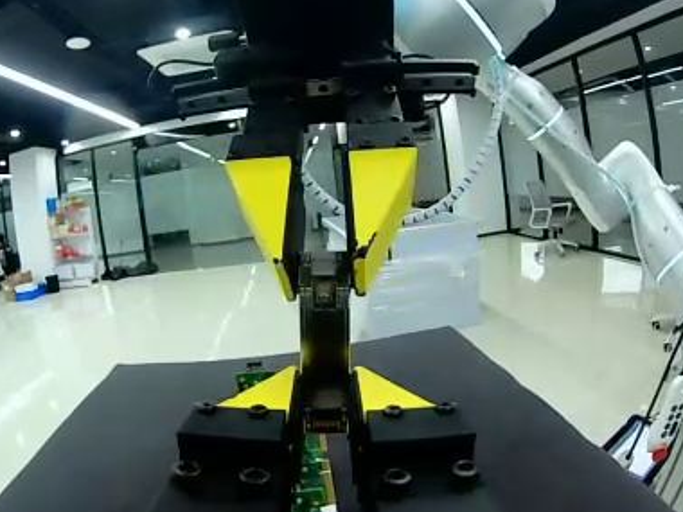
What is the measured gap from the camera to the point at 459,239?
245.8cm

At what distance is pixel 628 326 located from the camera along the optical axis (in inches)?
82.57

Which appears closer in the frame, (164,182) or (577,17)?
(577,17)

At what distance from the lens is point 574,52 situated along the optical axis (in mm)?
3446

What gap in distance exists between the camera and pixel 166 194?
5.05 meters

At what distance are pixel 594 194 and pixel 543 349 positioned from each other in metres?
1.84

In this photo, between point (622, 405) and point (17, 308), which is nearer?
point (622, 405)

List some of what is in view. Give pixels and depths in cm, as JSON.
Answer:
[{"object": "optical module", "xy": [328, 340], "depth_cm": 10.3}]

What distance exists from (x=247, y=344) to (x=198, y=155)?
11.592 ft

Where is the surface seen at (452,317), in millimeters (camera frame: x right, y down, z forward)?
(758, 427, 2512)

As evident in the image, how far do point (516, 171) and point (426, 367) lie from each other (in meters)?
5.57

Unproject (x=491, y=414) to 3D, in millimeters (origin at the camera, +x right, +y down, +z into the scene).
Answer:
(192, 206, 430)

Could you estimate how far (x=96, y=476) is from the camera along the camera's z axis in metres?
0.33

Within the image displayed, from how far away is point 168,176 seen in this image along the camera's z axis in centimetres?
505.9

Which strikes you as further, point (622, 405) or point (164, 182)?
point (164, 182)

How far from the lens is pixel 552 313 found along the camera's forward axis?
8.627 feet

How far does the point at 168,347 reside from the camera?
265.8cm

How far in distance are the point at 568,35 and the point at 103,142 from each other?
6599 mm
